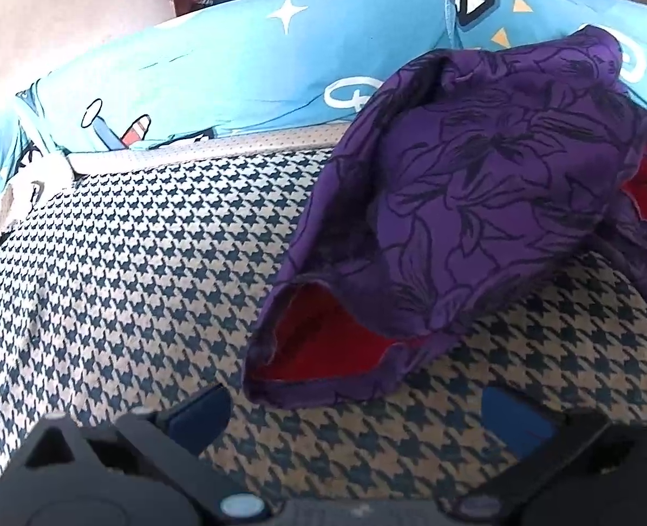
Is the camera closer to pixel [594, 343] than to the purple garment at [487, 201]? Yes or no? No.
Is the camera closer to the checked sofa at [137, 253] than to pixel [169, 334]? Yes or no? No.
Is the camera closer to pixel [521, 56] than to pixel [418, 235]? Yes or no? No.
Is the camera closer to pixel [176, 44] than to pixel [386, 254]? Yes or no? No.
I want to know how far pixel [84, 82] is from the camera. 518 millimeters.
